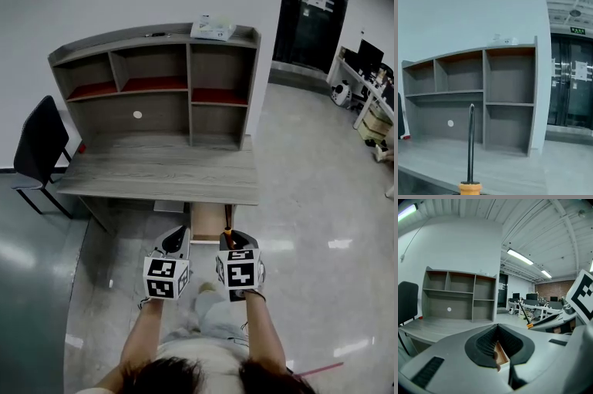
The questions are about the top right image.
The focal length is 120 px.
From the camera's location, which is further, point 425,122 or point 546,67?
point 425,122

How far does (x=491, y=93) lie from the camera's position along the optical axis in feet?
2.482

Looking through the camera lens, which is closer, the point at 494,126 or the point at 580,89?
the point at 494,126

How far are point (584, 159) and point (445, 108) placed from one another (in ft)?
8.153

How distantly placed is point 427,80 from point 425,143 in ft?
1.566

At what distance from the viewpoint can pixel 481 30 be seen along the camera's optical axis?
29.88 inches

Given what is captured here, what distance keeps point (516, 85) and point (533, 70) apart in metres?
0.125

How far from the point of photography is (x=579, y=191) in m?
1.088

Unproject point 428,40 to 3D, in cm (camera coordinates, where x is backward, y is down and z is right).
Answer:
(-84.7, -45.6, -46.9)

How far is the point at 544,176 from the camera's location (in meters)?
0.424

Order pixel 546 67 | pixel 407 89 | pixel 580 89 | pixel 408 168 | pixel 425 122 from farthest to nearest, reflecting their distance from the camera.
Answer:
pixel 580 89
pixel 425 122
pixel 407 89
pixel 546 67
pixel 408 168

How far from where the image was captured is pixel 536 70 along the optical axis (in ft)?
1.980

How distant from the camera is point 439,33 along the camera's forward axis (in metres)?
0.823

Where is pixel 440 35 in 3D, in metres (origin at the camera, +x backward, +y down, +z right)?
(-0.823, -0.467, -0.367)

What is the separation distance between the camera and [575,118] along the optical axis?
3.063 meters

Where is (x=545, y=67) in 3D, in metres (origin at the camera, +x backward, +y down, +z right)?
(-0.696, -0.174, 0.277)

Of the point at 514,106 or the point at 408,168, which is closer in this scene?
the point at 408,168

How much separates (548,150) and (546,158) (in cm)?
35.4

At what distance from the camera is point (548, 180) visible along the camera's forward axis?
131.6 centimetres

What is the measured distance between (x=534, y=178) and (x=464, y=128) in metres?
0.564

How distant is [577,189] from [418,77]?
6.866ft

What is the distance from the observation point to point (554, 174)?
57.26 inches

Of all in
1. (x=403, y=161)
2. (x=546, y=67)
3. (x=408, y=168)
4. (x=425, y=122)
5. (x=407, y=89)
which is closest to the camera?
(x=408, y=168)
